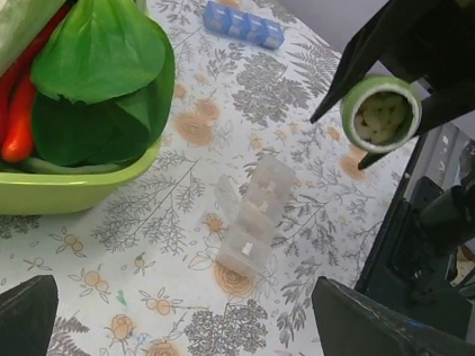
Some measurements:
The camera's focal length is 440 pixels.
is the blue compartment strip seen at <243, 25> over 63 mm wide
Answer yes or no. no
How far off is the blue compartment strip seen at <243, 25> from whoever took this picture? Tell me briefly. Maybe 589 mm.
